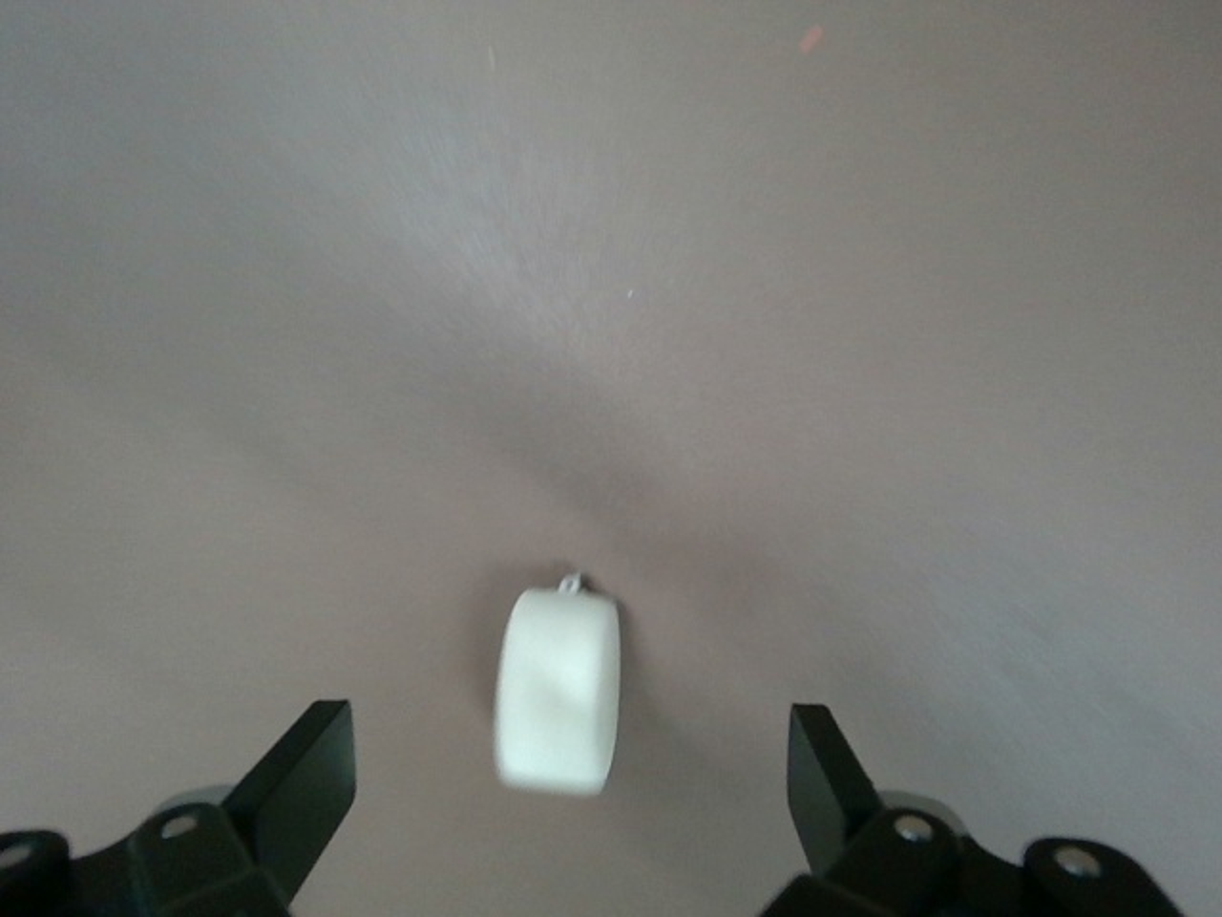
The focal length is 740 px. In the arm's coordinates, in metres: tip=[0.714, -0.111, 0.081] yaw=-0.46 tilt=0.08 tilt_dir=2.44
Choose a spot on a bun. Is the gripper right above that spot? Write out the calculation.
Bun: pixel (560, 688)
Spot straight below the gripper: (601, 650)
Gap right in the picture ≈ -0.013 m
Gap up in the picture ≈ -0.011 m
Picture right, in the arm's axes = (cos(yaw), sin(yaw)) = (cos(-0.46), sin(-0.46)) = (0.896, -0.444)
Picture up, in the arm's axes = (-sin(yaw), cos(yaw)) = (0.444, 0.896)
Move = gap right · picture right + gap up · picture up = -0.013 · (0.896, -0.444) + (-0.011) · (0.444, 0.896) = (-0.017, -0.004) m
Goal = tip + move = (0.714, -0.111) + (-0.017, -0.004) = (0.697, -0.115) m
Distance to move = √((-0.017)² + (-0.004)²) = 0.017 m
Lined up (within 0.02 m)? 0.017 < 0.02, so yes
